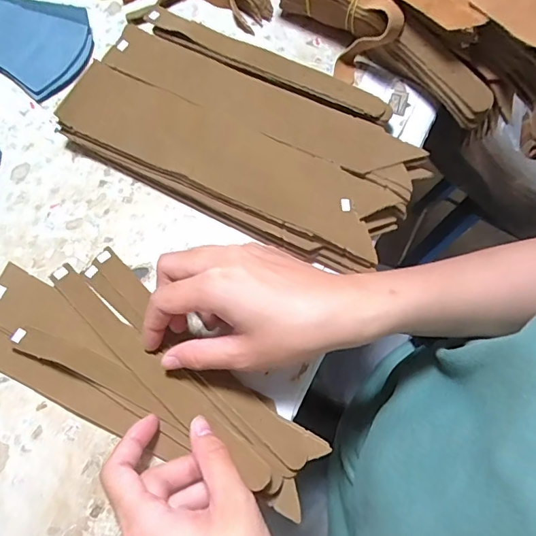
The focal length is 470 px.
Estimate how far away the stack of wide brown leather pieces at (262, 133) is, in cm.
34.4
